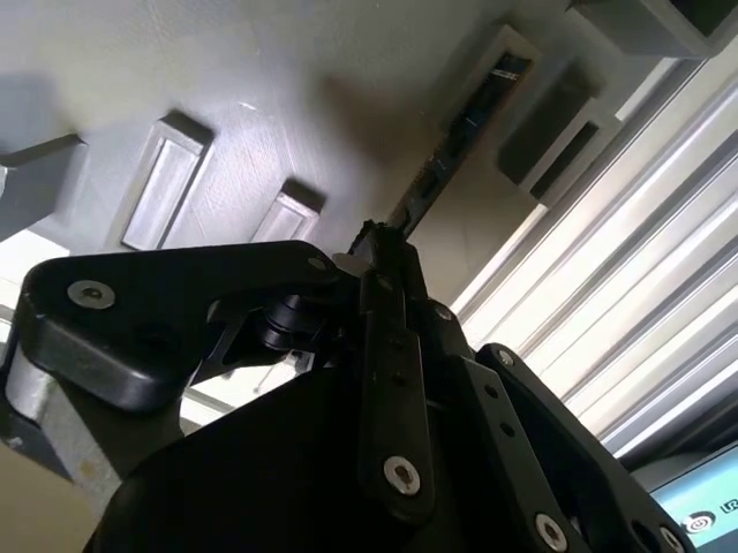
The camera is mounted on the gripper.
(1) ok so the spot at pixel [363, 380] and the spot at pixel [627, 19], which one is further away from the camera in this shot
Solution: It would be the spot at pixel [627, 19].
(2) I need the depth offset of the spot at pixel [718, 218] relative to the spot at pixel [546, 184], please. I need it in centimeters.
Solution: Depth difference is 3.7 centimeters.
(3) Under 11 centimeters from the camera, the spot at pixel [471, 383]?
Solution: yes
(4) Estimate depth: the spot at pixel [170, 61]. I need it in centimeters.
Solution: Looks like 15.3 centimeters.
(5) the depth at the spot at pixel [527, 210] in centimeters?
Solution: Around 18.3 centimeters.
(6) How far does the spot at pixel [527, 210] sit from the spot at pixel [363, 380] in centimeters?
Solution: My estimate is 13.2 centimeters.
